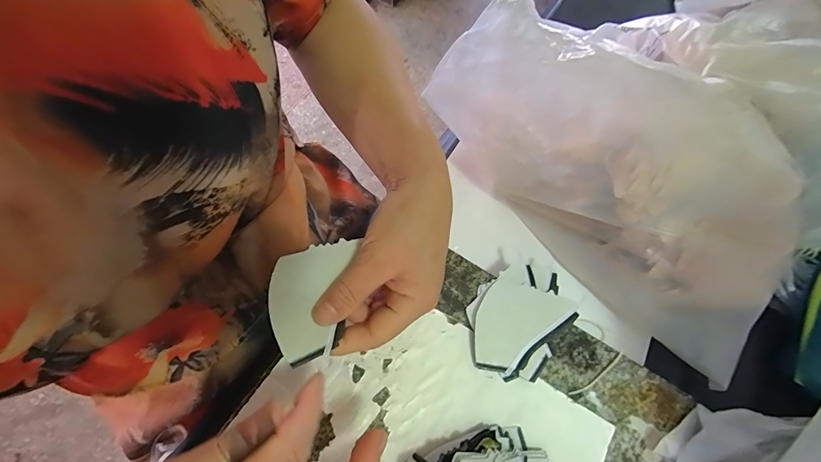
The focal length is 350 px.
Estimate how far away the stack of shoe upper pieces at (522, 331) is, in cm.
29.4
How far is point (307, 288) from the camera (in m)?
0.237
